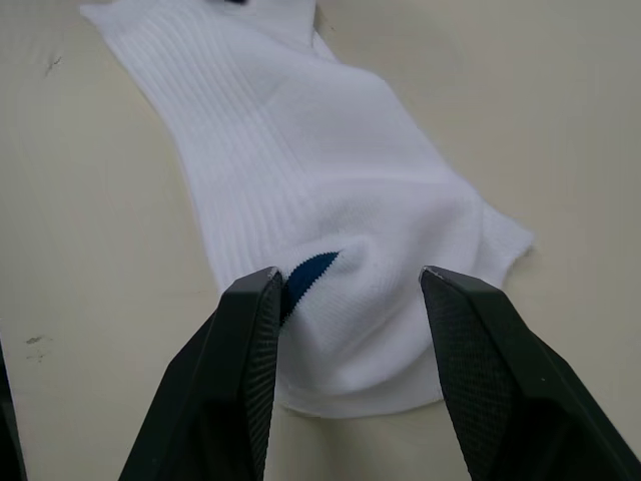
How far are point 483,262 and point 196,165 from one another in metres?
0.10

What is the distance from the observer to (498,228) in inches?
4.80

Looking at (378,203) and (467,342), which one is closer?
(467,342)

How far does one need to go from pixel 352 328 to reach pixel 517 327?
0.128 ft

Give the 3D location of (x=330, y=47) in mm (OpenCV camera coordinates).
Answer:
(5, -94, 191)

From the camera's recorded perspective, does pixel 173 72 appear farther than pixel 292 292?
Yes

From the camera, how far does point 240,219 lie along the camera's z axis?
0.410 ft

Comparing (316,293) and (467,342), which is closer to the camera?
(467,342)

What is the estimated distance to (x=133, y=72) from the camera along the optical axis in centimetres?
16.5

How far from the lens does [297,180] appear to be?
5.00 inches

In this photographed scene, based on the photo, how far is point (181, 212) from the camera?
6.19 inches

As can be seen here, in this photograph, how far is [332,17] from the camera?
202 millimetres

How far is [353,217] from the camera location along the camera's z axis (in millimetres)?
111

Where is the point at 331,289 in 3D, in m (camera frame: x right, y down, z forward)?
(0.003, 0.012, 0.097)

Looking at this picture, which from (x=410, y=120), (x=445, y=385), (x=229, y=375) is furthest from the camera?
(x=410, y=120)

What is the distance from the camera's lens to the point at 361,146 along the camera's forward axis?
0.14 m

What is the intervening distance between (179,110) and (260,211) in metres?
0.06

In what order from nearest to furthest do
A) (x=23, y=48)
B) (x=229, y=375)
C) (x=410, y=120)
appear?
1. (x=229, y=375)
2. (x=410, y=120)
3. (x=23, y=48)

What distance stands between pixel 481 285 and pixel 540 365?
2.2 cm

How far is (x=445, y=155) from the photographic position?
0.16 metres

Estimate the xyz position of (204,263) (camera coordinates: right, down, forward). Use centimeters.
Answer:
(-4.3, 0.9, 14.5)

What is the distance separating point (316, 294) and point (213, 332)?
3.5cm

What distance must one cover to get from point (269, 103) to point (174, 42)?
0.06 meters
